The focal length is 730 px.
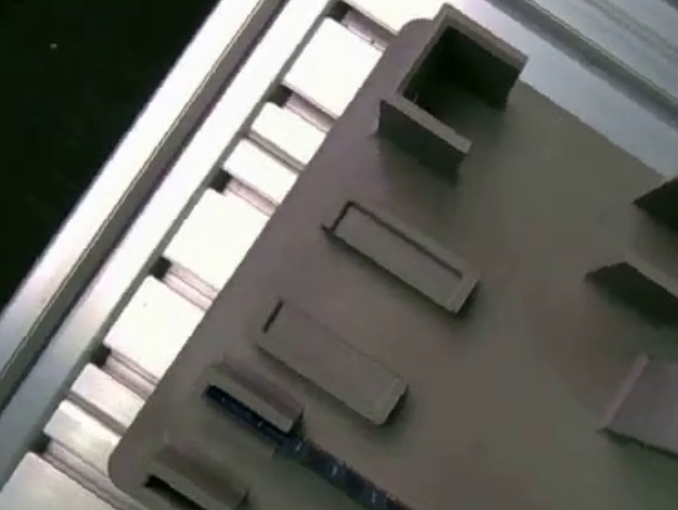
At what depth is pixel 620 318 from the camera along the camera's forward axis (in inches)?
10.30

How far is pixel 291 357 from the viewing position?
0.253 metres

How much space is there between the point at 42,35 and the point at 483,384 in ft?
3.607

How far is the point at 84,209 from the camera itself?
27.8cm

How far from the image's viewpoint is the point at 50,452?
0.272 meters

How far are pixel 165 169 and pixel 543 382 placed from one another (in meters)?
0.165

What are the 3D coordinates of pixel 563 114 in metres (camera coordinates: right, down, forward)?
(0.084, -0.052, 0.272)

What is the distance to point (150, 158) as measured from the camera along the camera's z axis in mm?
280

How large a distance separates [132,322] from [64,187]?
919 millimetres

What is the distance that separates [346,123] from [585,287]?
107 mm

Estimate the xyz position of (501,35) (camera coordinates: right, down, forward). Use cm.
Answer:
(6.2, -8.4, 28.2)

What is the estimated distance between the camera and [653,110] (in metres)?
0.278

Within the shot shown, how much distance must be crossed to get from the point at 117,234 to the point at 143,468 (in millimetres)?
93

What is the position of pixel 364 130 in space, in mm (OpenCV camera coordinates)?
(10, -46, 274)

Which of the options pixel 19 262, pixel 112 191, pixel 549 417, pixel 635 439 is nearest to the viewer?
pixel 635 439

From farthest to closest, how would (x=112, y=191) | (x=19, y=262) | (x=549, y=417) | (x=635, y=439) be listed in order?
(x=19, y=262)
(x=112, y=191)
(x=549, y=417)
(x=635, y=439)

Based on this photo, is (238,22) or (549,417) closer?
(549,417)

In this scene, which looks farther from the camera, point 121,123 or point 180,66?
point 121,123

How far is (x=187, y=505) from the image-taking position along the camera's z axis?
0.241 metres

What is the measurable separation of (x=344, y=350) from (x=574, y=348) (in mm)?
85

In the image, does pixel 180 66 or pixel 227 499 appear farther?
pixel 180 66

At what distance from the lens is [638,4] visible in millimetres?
282

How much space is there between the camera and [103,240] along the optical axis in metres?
0.280
